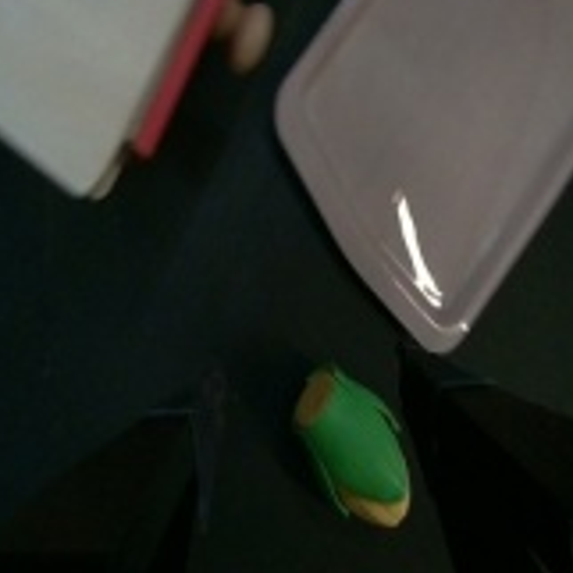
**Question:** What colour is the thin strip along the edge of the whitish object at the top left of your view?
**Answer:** The strip is red.

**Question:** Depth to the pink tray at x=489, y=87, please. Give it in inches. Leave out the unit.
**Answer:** 12

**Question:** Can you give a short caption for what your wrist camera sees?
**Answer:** Toy corn near a tray on a dark surface

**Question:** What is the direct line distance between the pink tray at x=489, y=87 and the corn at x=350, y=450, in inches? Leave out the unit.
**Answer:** 7

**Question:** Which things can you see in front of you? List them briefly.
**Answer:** toy corn, pale pink tray, whitish object with a red edge, wooden knob, gripper fingers

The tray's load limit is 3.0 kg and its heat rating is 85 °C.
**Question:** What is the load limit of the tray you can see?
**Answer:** The tray's load limit is 3.0 kg.

